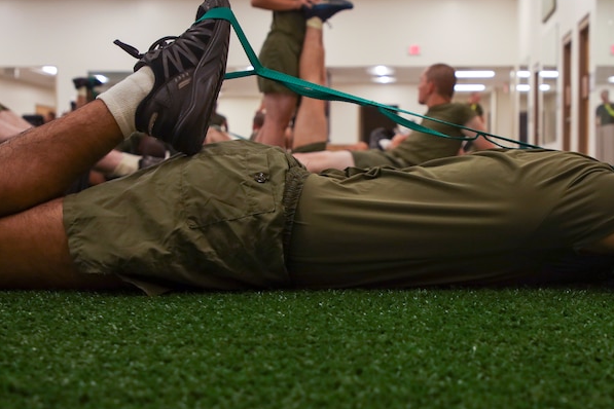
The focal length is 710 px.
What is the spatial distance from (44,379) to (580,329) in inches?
30.2

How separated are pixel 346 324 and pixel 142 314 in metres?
0.36

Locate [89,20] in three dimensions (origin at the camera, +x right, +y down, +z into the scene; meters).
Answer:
(-4.09, -3.52, 14.16)

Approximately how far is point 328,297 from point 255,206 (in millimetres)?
230

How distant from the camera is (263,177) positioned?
4.62 ft

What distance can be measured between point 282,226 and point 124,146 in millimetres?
3117

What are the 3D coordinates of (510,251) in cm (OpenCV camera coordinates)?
(41, 10, 140)

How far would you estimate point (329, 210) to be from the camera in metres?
1.41

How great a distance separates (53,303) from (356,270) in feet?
1.89

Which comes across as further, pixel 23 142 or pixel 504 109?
pixel 504 109

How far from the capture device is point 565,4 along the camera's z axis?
8951mm

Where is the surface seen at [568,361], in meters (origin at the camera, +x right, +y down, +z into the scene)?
(0.35, 0.21, 0.90)

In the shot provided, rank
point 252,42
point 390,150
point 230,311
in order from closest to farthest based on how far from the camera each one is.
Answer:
point 230,311 → point 390,150 → point 252,42

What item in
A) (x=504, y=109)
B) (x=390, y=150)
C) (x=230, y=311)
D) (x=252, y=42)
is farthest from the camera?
(x=504, y=109)

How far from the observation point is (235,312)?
126 cm

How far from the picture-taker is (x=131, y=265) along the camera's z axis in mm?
1388

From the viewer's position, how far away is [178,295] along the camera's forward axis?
147 centimetres

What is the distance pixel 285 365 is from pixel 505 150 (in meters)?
0.73

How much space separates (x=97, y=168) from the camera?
9.96 ft

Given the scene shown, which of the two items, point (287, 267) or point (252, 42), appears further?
point (252, 42)

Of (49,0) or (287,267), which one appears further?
(49,0)

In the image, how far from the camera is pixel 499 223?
1.34 m

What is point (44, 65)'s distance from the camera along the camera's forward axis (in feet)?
47.1
